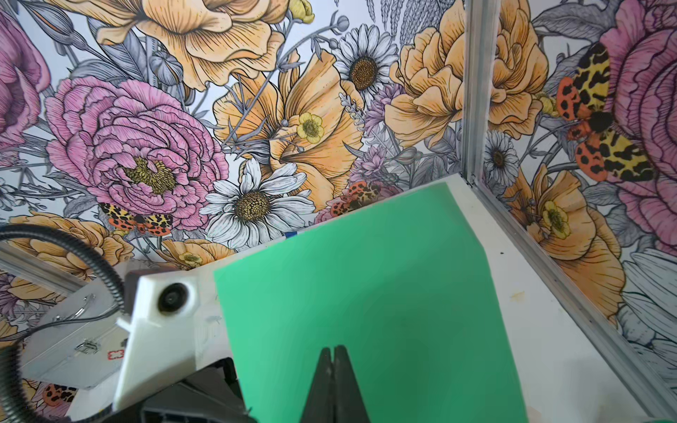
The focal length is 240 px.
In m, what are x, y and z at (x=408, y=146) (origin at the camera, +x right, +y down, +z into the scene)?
(0.188, -0.172, 0.585)

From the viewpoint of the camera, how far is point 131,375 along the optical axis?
15.6cm

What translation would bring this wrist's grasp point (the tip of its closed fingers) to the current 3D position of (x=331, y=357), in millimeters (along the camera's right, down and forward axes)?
(-1, -5, -9)

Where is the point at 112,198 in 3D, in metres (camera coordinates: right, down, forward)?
(-0.532, -0.052, 0.573)

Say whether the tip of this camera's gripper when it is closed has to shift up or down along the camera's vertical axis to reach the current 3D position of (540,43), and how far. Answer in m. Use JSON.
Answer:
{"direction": "up", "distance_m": 0.288}

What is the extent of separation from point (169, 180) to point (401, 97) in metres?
0.560

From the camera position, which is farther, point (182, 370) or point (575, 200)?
point (575, 200)

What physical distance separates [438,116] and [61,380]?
1057 millimetres

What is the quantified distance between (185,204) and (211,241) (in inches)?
5.39

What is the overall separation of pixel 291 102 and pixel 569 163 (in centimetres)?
47.9

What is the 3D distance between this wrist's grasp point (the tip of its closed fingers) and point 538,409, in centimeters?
40.0

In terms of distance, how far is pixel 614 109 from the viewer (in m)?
0.274

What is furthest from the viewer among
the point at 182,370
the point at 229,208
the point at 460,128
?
the point at 229,208

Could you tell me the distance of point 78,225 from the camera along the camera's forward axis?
611mm

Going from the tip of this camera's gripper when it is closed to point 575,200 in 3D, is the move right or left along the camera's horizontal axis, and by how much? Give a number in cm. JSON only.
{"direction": "right", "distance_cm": 37.3}

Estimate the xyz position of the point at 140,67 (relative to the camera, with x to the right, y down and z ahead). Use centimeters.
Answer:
(-33.7, -25.1, 41.6)

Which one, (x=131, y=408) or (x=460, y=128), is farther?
(x=460, y=128)

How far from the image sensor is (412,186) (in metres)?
0.673

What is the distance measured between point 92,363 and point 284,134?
0.691 metres

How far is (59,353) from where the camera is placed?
52.2 cm

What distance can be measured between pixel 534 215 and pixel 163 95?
74.6cm

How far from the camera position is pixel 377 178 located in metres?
0.636

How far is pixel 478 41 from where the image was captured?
0.438 m

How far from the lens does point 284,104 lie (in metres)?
0.485

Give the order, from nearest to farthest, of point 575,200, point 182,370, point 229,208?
point 182,370 < point 575,200 < point 229,208

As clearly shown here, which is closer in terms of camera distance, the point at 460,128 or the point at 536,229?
the point at 536,229

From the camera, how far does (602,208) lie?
1.064ft
